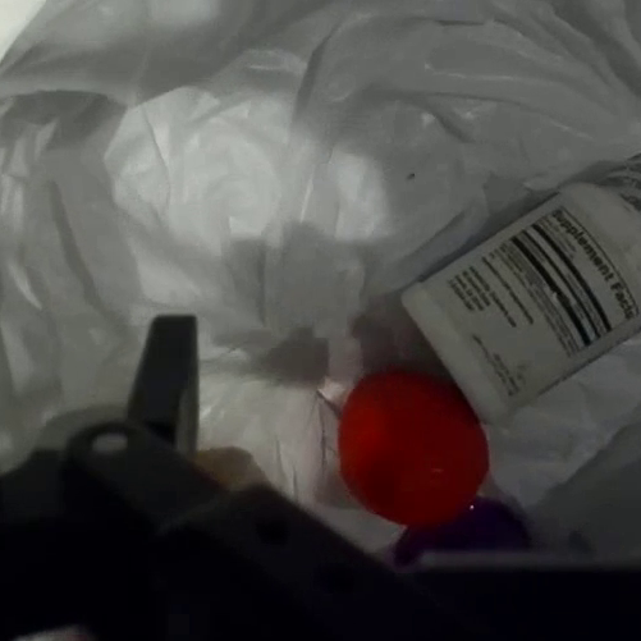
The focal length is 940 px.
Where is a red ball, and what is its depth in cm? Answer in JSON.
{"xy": [410, 427], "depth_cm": 26.9}
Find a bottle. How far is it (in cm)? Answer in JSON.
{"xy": [569, 280], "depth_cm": 25.5}
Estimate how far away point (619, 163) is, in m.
0.286
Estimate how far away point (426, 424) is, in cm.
26.8
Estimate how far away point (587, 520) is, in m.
0.316
